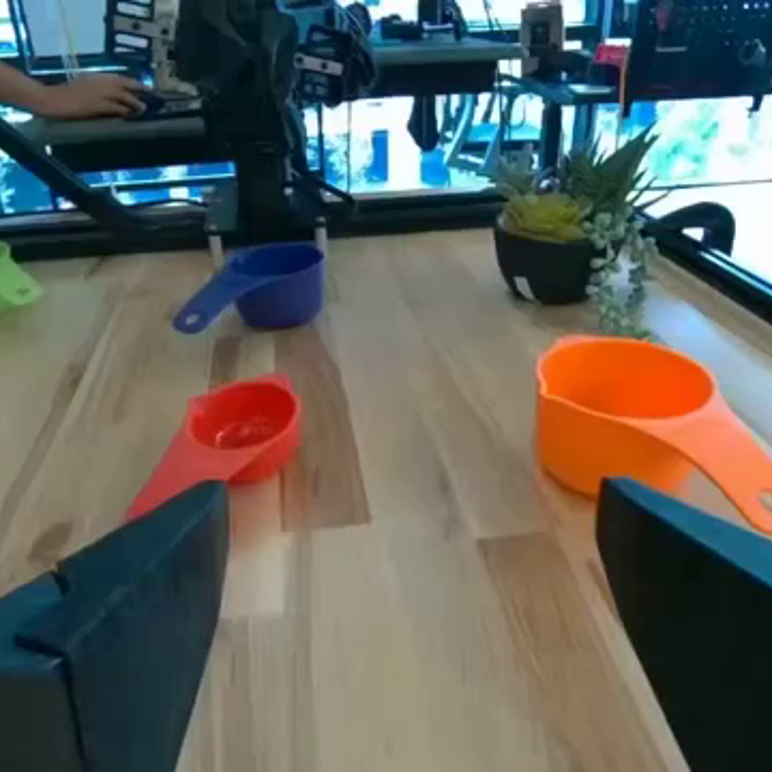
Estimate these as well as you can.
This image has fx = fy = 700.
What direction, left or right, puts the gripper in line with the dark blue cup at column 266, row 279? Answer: Left, no doubt.
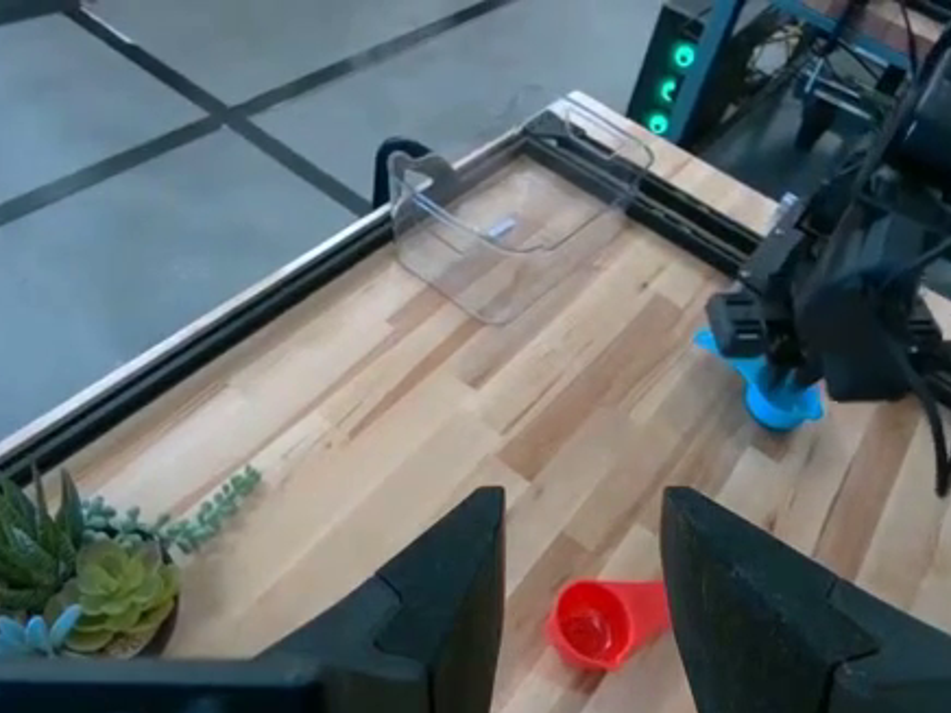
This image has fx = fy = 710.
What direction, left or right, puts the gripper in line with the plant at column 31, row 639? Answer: Left, no doubt.
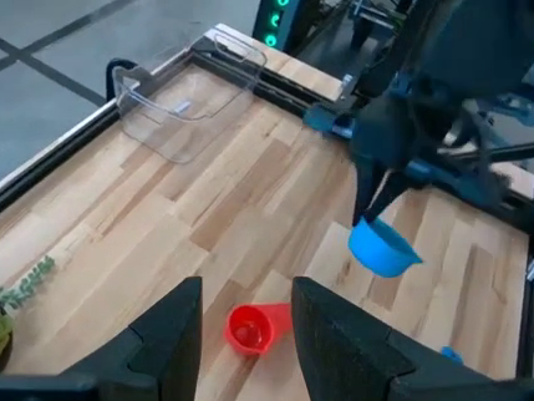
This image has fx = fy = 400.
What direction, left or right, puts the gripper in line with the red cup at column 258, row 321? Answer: Right, no doubt.
